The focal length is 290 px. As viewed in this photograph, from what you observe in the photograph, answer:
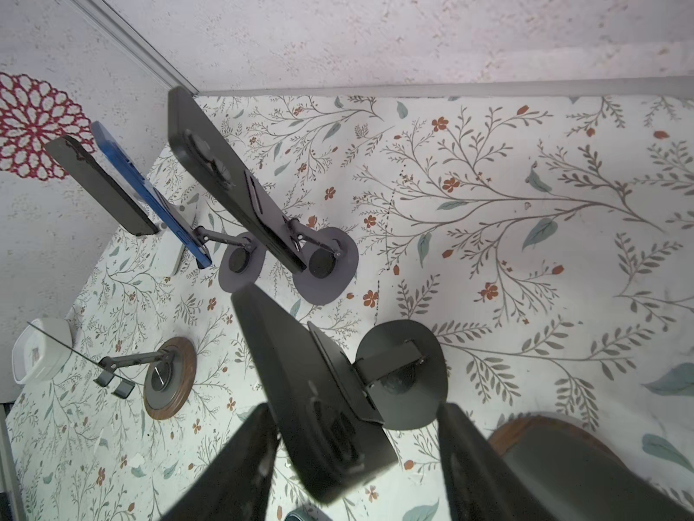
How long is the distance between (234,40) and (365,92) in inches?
10.45

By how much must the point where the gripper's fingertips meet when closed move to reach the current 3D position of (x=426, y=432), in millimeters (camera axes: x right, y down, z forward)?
(59, 77, 134)

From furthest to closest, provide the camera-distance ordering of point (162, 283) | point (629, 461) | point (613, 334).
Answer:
point (162, 283), point (613, 334), point (629, 461)

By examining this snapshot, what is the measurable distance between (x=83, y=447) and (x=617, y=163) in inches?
27.96

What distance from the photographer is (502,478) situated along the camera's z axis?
0.060 metres

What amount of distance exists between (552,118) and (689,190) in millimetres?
112

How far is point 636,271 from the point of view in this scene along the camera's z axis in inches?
7.76

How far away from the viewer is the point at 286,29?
16.29 inches

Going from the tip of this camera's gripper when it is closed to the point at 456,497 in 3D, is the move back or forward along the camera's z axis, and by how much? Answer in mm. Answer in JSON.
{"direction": "back", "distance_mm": 23}

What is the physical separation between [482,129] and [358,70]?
21.8 centimetres

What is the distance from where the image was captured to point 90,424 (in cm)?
44.9

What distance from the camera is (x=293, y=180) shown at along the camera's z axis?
0.409m

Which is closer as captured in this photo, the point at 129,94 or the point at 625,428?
the point at 625,428

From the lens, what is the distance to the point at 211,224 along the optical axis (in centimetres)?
47.1

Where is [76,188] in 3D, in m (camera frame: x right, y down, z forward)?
(-0.566, -0.142, 0.626)

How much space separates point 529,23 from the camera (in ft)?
0.872

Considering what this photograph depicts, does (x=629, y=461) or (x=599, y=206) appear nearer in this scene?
(x=629, y=461)

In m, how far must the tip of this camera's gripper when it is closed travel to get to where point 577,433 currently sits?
0.177

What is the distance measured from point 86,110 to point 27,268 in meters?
0.318

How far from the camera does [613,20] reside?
0.770ft

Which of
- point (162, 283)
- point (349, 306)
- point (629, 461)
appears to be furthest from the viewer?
point (162, 283)

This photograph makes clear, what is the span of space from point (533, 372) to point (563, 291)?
6.1cm

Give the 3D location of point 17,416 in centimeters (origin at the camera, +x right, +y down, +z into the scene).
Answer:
(-61.0, 26.8, 56.5)

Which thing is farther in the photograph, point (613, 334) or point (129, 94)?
point (129, 94)

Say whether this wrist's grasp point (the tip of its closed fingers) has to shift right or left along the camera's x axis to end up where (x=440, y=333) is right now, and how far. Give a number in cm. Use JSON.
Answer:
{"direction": "right", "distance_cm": 7.7}

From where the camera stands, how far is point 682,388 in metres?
0.170

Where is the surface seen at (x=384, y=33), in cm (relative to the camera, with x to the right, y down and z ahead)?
(4.5, -25.6, 34.6)
